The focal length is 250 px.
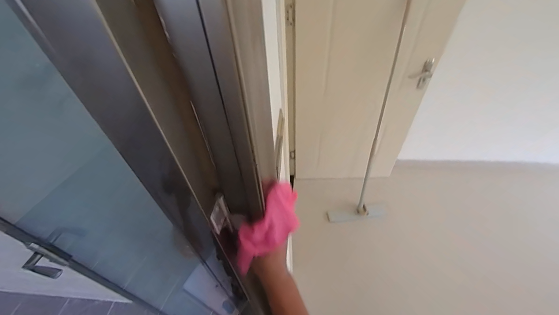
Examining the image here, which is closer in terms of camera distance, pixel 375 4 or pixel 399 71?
pixel 375 4

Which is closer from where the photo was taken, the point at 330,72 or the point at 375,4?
the point at 375,4

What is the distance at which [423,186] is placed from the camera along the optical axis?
5.284 ft

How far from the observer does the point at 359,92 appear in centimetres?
143.4

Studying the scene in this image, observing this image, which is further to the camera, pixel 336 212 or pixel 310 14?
pixel 336 212

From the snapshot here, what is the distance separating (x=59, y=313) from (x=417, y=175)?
2.38 m

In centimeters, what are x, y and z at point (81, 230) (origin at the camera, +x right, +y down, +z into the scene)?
(-125.3, 46.2, 155.2)

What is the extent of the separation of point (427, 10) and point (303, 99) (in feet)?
2.49

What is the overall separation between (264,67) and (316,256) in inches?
67.16

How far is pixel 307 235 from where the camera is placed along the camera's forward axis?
6.093 ft

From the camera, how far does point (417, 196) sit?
157.7cm

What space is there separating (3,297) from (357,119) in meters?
2.31

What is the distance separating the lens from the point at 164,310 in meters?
1.40

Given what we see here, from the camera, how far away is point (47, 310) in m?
1.40

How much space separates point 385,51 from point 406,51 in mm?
143

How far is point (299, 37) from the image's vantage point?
4.312ft

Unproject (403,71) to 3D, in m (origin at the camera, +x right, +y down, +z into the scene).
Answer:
(0.700, -0.485, 1.388)

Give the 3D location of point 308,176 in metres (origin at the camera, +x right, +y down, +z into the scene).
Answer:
(0.229, 0.149, 1.904)

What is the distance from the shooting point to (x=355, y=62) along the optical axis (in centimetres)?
134.4

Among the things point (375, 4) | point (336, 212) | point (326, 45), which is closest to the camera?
point (375, 4)

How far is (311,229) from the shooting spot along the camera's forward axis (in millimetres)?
1847

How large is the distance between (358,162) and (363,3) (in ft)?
3.04

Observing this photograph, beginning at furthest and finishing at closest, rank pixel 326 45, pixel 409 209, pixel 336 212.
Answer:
1. pixel 336 212
2. pixel 409 209
3. pixel 326 45
